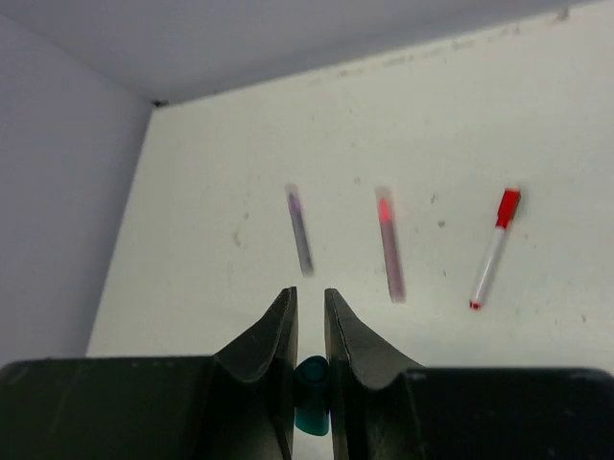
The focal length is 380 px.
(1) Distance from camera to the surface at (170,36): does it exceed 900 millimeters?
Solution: No.
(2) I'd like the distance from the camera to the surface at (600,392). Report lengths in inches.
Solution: About 1.3 inches.
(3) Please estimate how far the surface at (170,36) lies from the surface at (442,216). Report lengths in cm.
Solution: About 46.1 centimeters.
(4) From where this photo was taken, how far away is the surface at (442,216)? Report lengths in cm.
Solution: About 35.5 centimeters.
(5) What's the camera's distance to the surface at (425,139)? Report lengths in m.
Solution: About 0.385 meters.
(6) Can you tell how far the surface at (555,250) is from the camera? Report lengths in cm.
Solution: About 29.8 centimeters.
